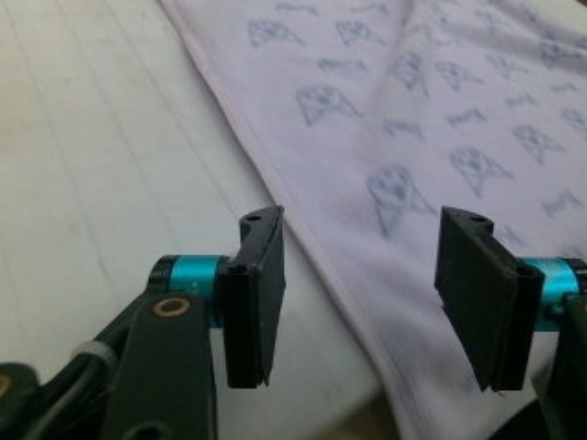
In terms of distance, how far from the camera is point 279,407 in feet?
0.317

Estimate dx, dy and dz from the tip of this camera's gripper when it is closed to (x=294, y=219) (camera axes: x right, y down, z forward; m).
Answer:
(-0.018, -0.008, 0.011)

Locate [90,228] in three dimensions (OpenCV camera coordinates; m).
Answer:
(-0.057, 0.002, 0.117)

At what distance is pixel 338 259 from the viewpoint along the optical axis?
0.378ft

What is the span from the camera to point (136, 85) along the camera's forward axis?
0.161 meters

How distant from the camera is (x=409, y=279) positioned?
11.4 cm

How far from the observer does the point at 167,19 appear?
0.646 ft

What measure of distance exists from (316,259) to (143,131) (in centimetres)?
8.1

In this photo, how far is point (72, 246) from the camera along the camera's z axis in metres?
0.112

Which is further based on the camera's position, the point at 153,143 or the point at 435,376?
the point at 153,143

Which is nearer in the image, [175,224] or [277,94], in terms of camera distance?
[175,224]

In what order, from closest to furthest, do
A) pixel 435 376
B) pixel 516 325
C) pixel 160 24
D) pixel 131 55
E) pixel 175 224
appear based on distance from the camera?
pixel 516 325 → pixel 435 376 → pixel 175 224 → pixel 131 55 → pixel 160 24

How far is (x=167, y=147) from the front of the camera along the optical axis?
143mm

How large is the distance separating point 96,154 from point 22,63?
56 mm

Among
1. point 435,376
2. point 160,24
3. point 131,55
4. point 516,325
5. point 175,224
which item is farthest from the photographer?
point 160,24

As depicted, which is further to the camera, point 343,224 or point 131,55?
point 131,55

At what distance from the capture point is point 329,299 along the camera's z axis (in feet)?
0.387

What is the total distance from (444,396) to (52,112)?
15.1 cm

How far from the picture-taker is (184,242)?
0.394 feet

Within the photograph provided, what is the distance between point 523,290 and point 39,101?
15.9cm

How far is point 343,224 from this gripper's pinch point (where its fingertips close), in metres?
0.018

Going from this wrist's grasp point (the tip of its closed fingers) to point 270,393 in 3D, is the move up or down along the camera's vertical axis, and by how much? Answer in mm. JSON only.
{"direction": "down", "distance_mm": 35}

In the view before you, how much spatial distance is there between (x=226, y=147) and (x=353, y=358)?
0.087m

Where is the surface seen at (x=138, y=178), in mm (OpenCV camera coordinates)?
(-50, -13, 132)

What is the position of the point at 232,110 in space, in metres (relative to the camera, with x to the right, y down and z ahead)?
(-0.024, -0.044, 0.163)

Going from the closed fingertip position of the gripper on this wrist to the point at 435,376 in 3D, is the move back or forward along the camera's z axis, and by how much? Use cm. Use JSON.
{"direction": "back", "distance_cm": 1.9}
